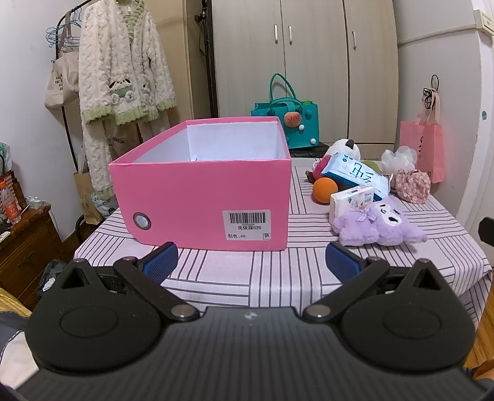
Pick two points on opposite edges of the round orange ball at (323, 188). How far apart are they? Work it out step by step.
Real size ≈ 4.1 cm
Opposite edges: (316, 200), (331, 179)
Size in pixels = √((331 - 316)² + (200 - 179)²) = 26 px
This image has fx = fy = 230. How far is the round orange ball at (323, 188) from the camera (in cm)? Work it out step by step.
Depth = focal length × real size / size in pixels = 230 × 4.1 / 26 = 36.3 cm
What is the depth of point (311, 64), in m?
1.031
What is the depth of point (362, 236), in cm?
24.2
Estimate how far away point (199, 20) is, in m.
1.142
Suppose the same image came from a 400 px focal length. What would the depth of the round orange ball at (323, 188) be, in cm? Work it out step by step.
Depth = focal length × real size / size in pixels = 400 × 4.1 / 26 = 63.1 cm
